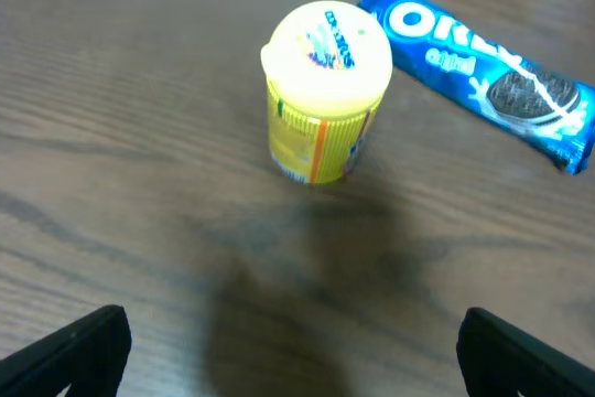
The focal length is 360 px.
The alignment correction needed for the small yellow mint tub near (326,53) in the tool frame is 1.5 cm right and 6.1 cm up.
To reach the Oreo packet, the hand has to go right.
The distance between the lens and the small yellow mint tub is 14.7 cm.
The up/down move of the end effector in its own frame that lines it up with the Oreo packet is 2.6 cm up.
